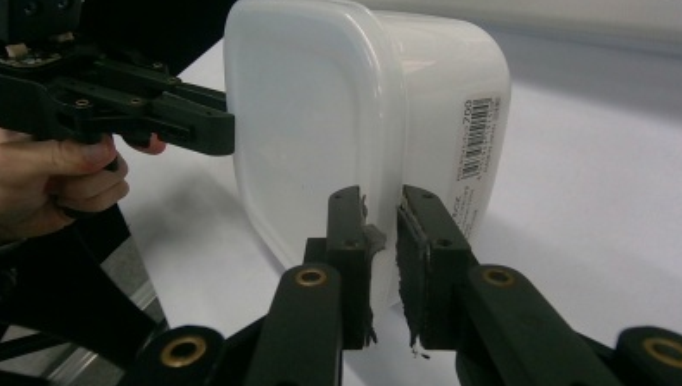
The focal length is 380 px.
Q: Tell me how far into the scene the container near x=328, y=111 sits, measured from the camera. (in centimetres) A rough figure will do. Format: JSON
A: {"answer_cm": 12}
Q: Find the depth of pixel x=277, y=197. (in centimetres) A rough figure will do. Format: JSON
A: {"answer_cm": 18}
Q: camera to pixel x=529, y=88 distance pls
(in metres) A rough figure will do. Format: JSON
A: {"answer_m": 0.22}
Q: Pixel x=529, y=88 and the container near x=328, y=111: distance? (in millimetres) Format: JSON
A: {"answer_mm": 160}
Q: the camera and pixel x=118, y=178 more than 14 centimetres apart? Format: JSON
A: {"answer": true}
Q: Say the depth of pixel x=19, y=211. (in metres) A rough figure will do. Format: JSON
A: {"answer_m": 0.22}
